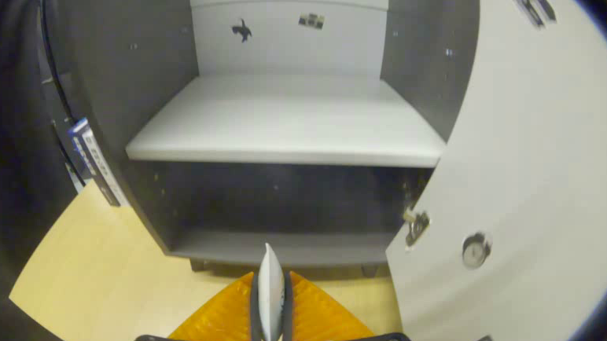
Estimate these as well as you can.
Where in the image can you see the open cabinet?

(282, 122)

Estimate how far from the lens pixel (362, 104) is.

0.341 m

